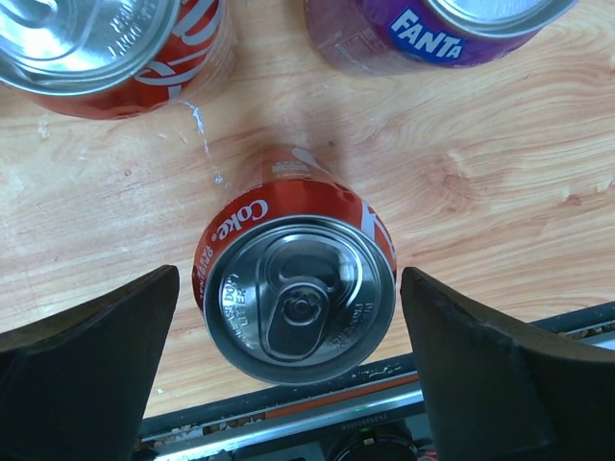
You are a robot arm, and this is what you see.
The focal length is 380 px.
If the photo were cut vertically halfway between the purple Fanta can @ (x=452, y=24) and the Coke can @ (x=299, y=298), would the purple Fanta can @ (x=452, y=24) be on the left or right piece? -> Right
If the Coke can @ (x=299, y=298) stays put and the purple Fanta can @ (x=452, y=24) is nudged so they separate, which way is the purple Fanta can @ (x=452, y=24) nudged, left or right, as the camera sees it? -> Right
